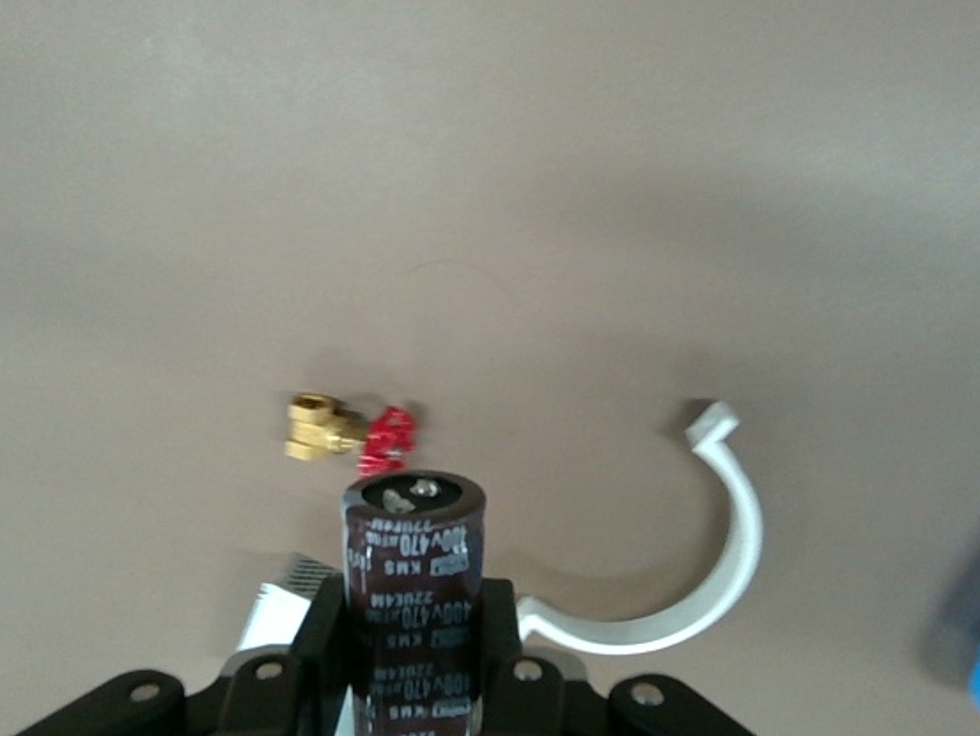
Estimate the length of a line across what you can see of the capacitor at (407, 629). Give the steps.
Physical size ≈ 2.4 cm
Opposite edges: (355, 629), (475, 629)
Apparent size = 475 - 355 = 120 px
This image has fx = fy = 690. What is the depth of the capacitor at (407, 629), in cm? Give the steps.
Distance = focal length · physical size / apparent size = 690 · 2.4 / 120 = 13.8 cm
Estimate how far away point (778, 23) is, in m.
0.336
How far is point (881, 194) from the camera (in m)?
0.358
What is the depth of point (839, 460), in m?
0.407
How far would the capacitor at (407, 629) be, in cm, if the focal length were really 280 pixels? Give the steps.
Distance = focal length · physical size / apparent size = 280 · 2.4 / 120 = 5.6 cm
